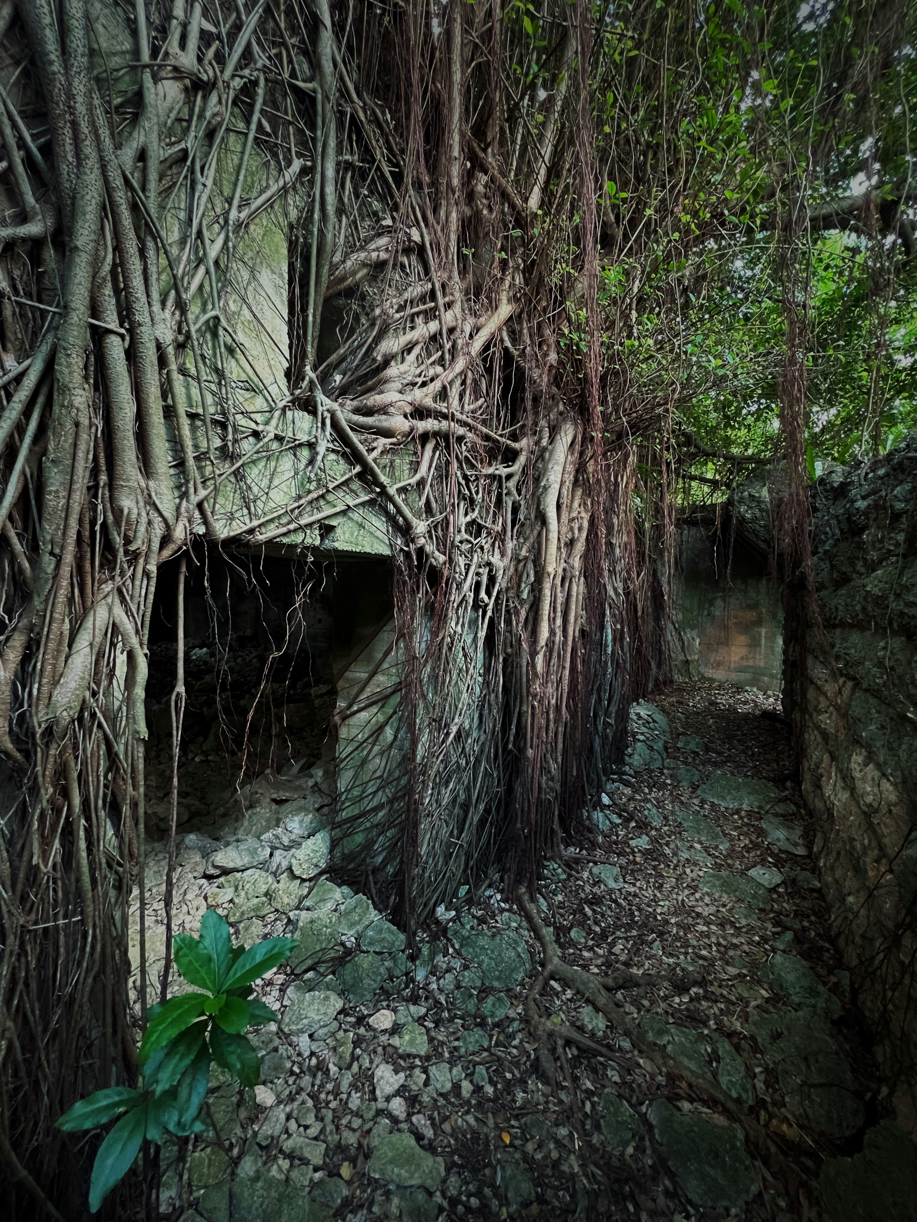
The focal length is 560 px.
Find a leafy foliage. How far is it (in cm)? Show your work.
Location: (182, 1051)
Edge pixels: (89, 1208), (268, 939)
Size in pixels = √((268 - 89)² + (1208 - 939)²) = 323 px
Real size ≈ 44.6 cm
Distance from the camera = focal length · real size / size in pixels = 560 · 44.6 / 323 = 77.3 cm
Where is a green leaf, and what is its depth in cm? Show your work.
Location: (116, 1155)
Edge pixels: (89, 1211), (144, 1106)
Size in pixels = √((144 - 89)² + (1211 - 1106)²) = 119 px
Real size ≈ 15.1 cm
Distance from the camera = focal length · real size / size in pixels = 560 · 15.1 / 119 = 71.1 cm
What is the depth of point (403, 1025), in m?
1.103
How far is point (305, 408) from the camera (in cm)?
112.0
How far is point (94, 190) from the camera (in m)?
0.784
